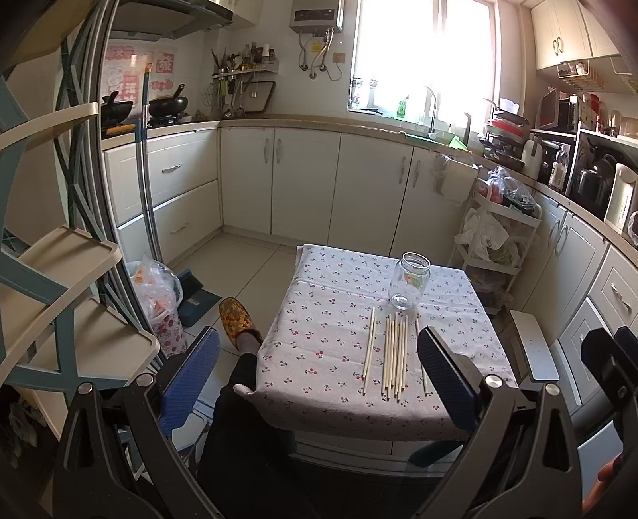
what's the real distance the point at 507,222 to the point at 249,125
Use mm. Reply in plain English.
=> The actual distance between the point at 507,222 and the point at 249,125 is close to 1458 millimeters.
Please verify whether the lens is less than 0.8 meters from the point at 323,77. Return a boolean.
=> False
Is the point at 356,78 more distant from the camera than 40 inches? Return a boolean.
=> True
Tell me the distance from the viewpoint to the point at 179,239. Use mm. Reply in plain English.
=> The camera sees the point at 179,239 at a depth of 1221 millimeters.
